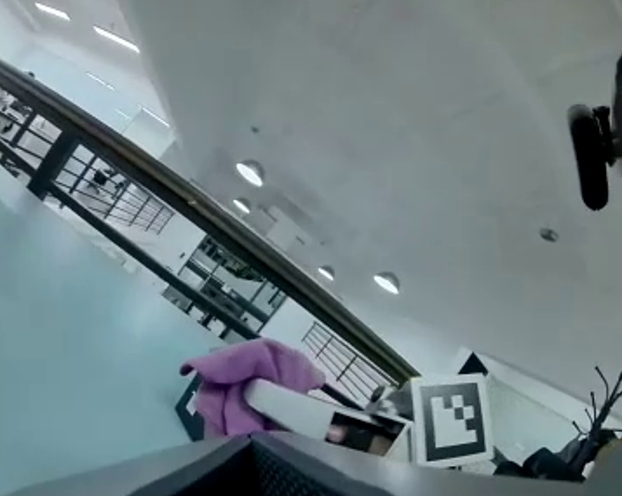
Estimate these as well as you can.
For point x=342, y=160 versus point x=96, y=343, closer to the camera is point x=96, y=343.
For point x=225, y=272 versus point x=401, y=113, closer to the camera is point x=401, y=113.
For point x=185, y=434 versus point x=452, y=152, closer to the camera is point x=185, y=434.
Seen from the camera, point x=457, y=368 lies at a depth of 4.65 m.
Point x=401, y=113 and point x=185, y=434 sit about 3.64 m from each other.
